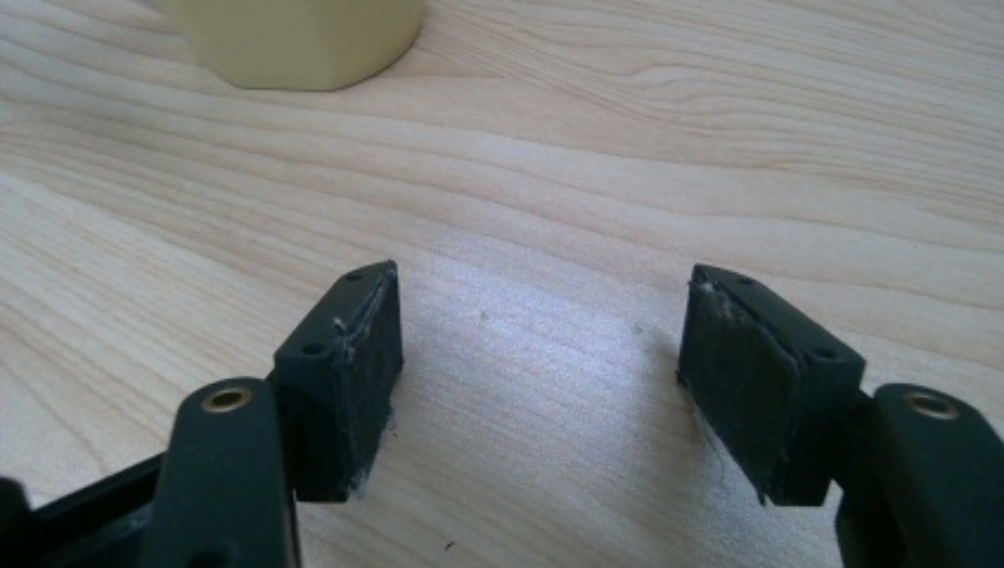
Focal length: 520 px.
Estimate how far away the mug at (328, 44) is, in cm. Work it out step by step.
Real size ≈ 5.9 cm
Edges: (190, 44), (410, 44)
Size in the image = 410 - 190 = 220 px
Distance = focal length * real size / size in the image = 520 * 5.9 / 220 = 13.9 cm
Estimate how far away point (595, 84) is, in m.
0.149
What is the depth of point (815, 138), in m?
0.139
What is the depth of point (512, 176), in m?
0.132
